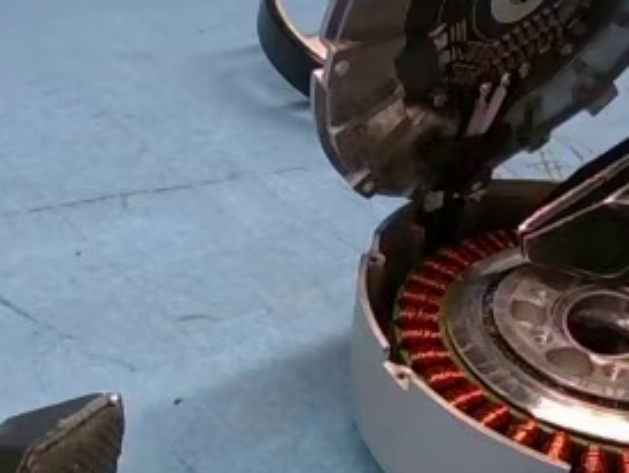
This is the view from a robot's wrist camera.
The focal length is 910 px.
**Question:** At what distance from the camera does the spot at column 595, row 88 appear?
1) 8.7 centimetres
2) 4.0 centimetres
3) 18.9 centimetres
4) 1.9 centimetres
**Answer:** 3

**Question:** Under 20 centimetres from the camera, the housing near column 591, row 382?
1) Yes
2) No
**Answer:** 1

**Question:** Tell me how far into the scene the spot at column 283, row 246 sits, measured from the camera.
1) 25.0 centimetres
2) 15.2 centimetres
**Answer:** 1

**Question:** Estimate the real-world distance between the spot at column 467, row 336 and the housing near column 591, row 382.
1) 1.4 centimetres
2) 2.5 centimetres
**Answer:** 2

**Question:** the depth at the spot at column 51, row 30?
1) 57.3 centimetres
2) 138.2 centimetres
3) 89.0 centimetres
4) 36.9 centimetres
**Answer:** 4

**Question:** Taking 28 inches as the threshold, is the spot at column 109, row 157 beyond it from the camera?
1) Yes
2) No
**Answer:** 2

